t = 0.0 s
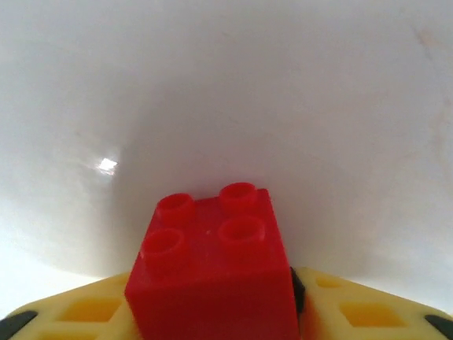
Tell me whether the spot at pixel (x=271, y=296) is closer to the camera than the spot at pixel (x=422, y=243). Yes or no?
yes

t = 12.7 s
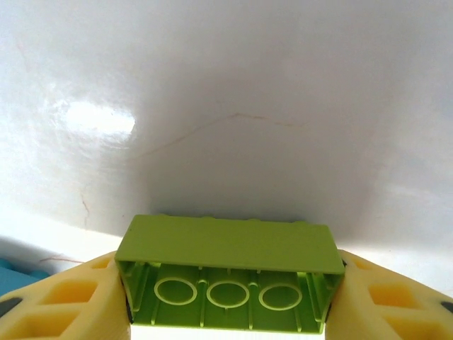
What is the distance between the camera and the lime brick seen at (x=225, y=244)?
8.2 centimetres

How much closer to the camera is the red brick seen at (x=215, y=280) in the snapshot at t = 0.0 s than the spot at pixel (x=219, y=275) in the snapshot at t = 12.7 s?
2.4 centimetres

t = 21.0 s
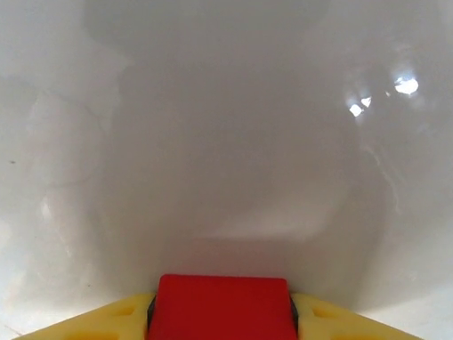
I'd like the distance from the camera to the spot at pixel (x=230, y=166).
6.9 centimetres

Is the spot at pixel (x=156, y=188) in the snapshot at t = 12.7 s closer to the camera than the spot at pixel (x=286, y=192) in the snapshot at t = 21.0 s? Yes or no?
no

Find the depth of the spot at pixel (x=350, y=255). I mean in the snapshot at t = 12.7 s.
8.8 centimetres

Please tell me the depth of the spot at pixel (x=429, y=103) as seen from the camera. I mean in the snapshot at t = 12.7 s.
7.7 centimetres

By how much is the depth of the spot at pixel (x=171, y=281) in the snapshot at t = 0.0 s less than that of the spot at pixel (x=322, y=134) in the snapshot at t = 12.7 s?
2.3 centimetres

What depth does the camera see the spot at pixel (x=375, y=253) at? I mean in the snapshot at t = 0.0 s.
9.3 centimetres

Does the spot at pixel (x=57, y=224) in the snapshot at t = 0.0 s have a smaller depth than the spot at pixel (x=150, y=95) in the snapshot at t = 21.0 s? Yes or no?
no

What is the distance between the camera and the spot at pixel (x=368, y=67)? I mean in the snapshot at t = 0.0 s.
7.1 centimetres

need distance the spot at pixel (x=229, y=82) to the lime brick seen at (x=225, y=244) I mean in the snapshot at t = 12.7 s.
4.6 centimetres

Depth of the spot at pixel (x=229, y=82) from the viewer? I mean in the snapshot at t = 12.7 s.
7.6 centimetres

